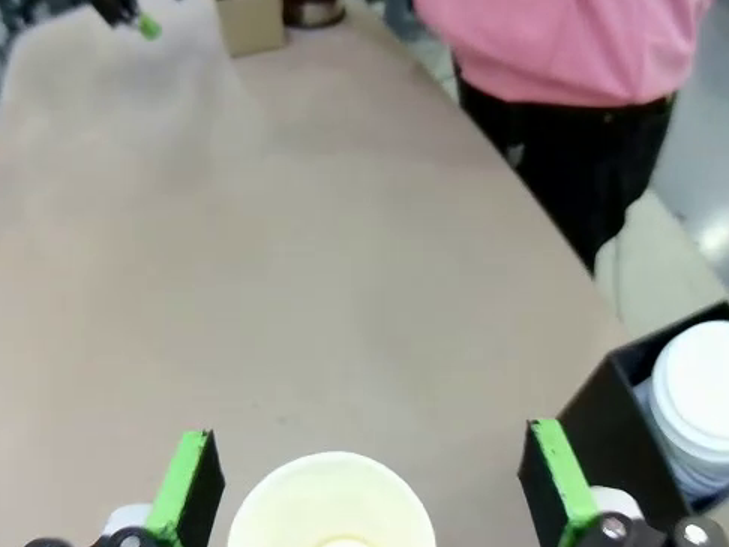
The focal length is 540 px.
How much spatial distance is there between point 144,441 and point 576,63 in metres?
0.515

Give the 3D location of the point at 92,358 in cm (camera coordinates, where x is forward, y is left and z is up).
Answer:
(43.7, 23.9, -7.4)

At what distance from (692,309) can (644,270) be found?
0.656 ft

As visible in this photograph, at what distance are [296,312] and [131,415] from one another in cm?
16.5

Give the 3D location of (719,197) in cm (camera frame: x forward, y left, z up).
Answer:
(178.7, -136.6, 30.7)

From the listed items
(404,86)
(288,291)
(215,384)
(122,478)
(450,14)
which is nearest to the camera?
(122,478)

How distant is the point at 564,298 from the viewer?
1.550 feet

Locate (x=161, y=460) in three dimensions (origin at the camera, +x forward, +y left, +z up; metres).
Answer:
(0.385, 0.156, -0.144)

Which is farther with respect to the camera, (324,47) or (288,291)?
(324,47)

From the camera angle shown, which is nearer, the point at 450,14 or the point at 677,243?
the point at 450,14

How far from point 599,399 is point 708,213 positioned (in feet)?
6.081

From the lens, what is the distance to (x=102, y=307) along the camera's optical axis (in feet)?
1.537

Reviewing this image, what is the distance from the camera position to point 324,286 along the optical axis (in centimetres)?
48.1

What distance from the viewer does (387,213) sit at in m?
0.531

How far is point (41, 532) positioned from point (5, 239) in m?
0.339

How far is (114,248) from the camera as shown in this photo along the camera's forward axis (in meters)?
0.510

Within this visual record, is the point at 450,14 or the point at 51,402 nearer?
the point at 51,402

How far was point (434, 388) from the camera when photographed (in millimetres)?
423

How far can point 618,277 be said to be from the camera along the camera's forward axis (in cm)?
156.5

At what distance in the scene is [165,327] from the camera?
0.456 metres

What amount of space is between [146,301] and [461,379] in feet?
0.937

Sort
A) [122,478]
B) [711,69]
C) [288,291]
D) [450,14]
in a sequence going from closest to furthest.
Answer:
[122,478] < [288,291] < [450,14] < [711,69]

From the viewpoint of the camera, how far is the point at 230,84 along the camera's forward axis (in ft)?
2.196
